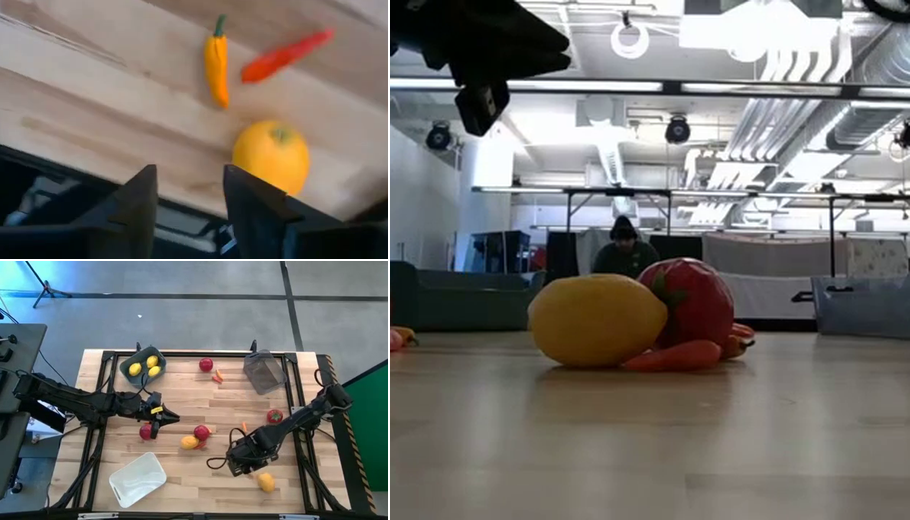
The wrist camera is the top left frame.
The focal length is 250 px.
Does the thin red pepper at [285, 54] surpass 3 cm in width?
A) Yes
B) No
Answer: B
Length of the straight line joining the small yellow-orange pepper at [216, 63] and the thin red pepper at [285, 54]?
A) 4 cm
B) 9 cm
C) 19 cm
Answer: A
